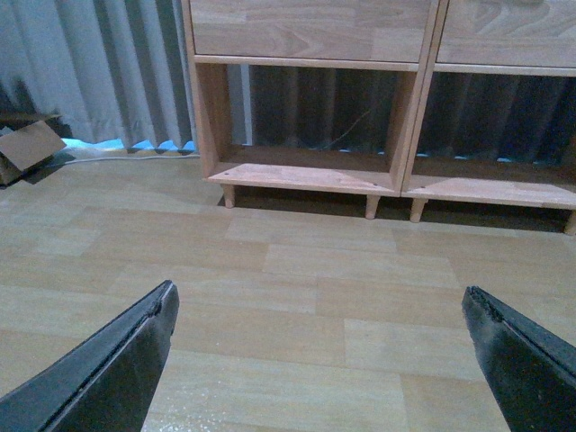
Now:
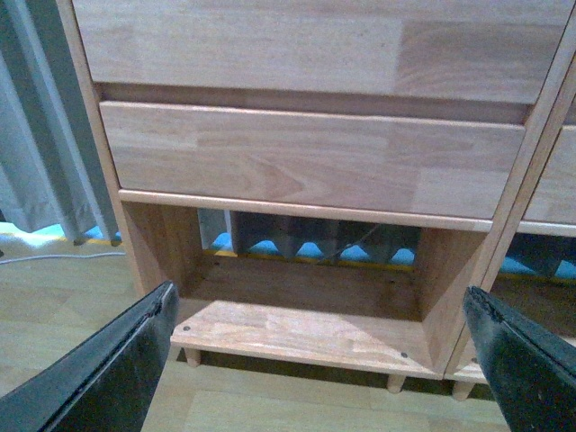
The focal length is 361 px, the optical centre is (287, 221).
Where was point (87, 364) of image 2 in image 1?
on the gripper
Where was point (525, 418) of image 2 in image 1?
on the gripper
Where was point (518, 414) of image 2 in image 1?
on the gripper
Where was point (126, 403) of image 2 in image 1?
on the gripper
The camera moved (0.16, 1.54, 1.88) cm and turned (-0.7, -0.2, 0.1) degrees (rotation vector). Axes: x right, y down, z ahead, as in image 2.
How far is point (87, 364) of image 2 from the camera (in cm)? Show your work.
Same point in image 1: it moves with the camera, so can't triangulate
Estimated depth ≈ 6.7 cm
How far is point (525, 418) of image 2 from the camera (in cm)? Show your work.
Same point in image 1: it moves with the camera, so can't triangulate
Estimated depth ≈ 8.0 cm
